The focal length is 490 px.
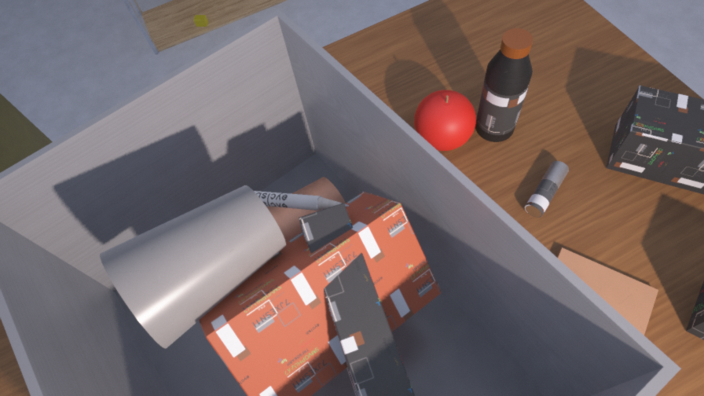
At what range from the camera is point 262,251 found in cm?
35.3

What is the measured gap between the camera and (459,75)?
2.190 ft

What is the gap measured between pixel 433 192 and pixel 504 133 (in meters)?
0.255

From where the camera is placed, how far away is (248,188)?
363 millimetres

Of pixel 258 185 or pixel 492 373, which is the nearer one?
pixel 492 373

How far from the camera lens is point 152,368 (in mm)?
500

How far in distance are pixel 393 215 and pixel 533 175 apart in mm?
280

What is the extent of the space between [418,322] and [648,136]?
310 millimetres

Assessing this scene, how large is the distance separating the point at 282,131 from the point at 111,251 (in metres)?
0.262

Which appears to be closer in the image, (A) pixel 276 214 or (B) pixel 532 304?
(B) pixel 532 304

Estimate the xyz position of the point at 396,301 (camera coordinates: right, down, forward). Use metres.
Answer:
(0.035, 0.083, 0.388)

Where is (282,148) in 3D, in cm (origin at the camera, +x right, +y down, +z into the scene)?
(-8.2, -5.9, 57.1)

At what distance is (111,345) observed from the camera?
441 mm

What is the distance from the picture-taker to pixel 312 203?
0.419 meters

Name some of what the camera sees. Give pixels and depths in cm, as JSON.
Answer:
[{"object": "marker", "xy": [296, 201], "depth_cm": 42.5}, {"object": "bottle", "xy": [505, 86], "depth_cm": 52.2}, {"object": "cup", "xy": [192, 262], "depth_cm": 32.5}, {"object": "battery", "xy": [547, 188], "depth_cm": 54.7}]

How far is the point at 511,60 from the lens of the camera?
0.503m

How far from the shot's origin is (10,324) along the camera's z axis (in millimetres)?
314

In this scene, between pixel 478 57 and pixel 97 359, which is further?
pixel 478 57
